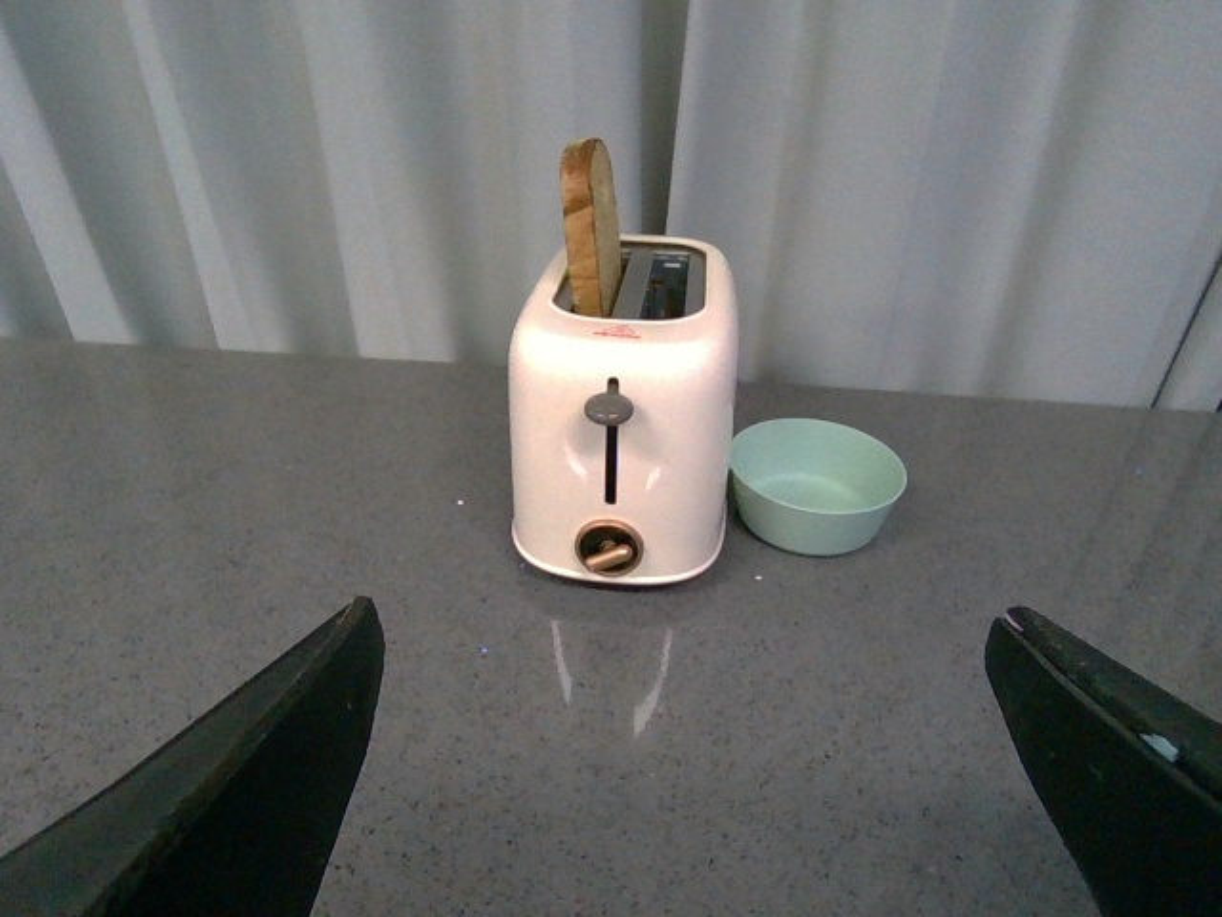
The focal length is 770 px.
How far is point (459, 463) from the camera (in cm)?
59.7
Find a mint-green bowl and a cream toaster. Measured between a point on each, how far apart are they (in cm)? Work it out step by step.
Mint-green bowl: pixel (816, 482), depth ≈ 56.9 cm
Cream toaster: pixel (621, 400), depth ≈ 37.4 cm
Difference across the image ≈ 15.5 cm
Depth difference = 56.9 - 37.4 = 19.5 cm
Total distance = sqrt(difference across the image^2 + depth difference^2) = sqrt(15.5^2 + 19.5^2) = 24.9 cm
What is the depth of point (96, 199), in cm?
70.4
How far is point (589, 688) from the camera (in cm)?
40.4
